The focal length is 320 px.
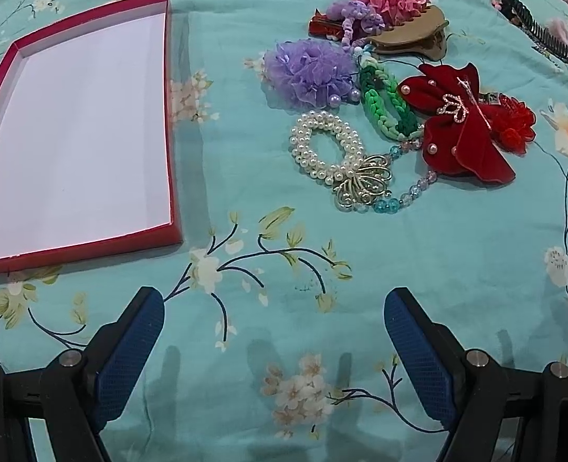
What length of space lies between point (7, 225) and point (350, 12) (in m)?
0.365

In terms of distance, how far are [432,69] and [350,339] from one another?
23.0 centimetres

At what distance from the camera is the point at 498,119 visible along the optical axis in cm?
20.9

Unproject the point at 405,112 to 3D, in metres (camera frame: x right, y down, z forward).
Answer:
(0.099, -0.093, 0.236)

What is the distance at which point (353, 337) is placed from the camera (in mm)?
172

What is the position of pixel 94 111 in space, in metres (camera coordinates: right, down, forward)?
(-0.164, -0.100, 0.231)

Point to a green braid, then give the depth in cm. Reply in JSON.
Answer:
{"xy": [386, 101], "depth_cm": 24.6}

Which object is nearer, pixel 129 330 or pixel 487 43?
pixel 129 330

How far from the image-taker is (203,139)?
227 millimetres

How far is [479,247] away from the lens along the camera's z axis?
0.182 meters

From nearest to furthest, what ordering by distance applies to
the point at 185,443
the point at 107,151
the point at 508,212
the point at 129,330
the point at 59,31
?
the point at 129,330
the point at 185,443
the point at 508,212
the point at 107,151
the point at 59,31

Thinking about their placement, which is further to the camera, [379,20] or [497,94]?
[379,20]

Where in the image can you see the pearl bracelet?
(326,146)

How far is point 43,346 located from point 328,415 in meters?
0.176

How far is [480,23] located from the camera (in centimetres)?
28.6

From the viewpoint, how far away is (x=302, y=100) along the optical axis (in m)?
0.237

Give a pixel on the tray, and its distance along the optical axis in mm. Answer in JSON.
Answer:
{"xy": [63, 251], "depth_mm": 163}

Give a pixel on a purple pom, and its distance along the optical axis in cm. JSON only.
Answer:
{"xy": [310, 70], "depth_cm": 22.8}

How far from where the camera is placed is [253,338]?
0.556 ft

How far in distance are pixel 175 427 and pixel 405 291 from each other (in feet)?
0.455

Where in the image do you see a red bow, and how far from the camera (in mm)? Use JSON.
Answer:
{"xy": [462, 138], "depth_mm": 196}

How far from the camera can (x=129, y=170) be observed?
21.2 centimetres
